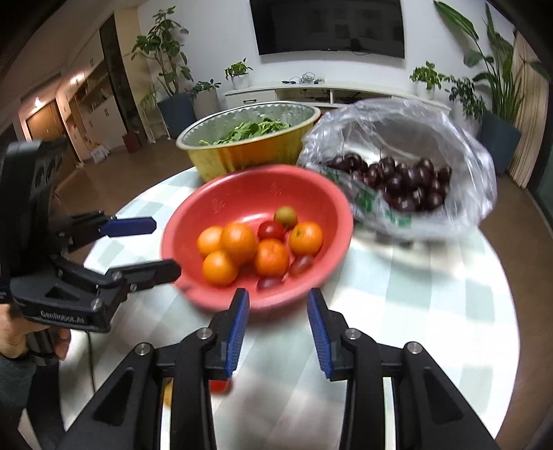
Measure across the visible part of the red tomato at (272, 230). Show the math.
Physical span ≈ 3.0 cm
Edge pixels: (258, 230), (285, 231)
Span in pixels = √((285 - 258)² + (231 - 230)²) = 27 px
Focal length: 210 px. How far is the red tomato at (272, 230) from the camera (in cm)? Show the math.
Depth = focal length × physical span / span in pixels = 210 × 3.0 / 27 = 23.3 cm
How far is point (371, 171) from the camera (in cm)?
29.5
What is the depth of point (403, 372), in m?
0.060
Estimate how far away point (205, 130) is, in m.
0.377
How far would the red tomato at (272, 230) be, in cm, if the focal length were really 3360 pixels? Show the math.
Depth = focal length × physical span / span in pixels = 3360 × 3.0 / 27 = 373.3 cm
